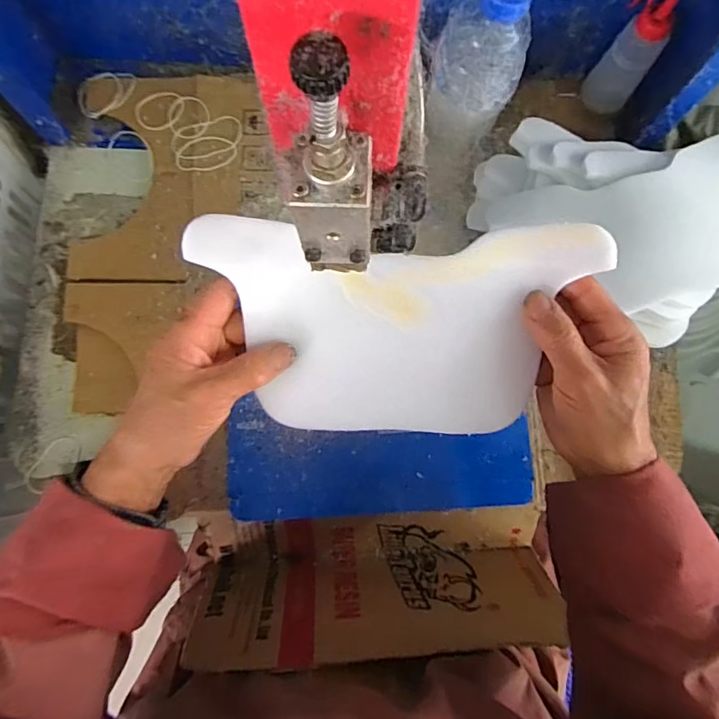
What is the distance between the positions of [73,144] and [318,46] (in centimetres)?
53.1

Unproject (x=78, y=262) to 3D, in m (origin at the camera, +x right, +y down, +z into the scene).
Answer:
(-0.297, -0.103, 0.533)

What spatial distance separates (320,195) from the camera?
0.701 feet

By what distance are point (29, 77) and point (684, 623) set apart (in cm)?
72.0

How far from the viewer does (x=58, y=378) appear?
0.527m

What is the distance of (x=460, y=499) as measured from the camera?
0.493 m

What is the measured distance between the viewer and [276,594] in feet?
1.614

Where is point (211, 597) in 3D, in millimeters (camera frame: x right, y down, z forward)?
(-145, 234, 495)

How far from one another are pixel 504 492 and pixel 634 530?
18.9cm

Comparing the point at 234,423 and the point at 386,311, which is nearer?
the point at 386,311

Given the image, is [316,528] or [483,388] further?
[316,528]

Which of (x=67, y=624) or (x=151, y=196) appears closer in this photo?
(x=67, y=624)

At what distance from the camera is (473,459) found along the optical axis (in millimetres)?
496

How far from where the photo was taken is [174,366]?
30.4cm

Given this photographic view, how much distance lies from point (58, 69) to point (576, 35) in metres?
0.571

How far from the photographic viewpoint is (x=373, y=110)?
20.5 cm

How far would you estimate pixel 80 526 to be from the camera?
30.0cm

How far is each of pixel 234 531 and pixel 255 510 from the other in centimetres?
6.2

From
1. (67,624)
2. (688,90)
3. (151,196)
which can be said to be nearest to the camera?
(67,624)

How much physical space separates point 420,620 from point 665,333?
35.5 cm

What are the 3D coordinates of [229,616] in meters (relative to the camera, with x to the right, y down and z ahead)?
(-0.120, 0.237, 0.465)

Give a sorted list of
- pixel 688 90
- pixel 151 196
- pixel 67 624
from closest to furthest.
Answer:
1. pixel 67 624
2. pixel 688 90
3. pixel 151 196

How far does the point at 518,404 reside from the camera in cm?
33.8
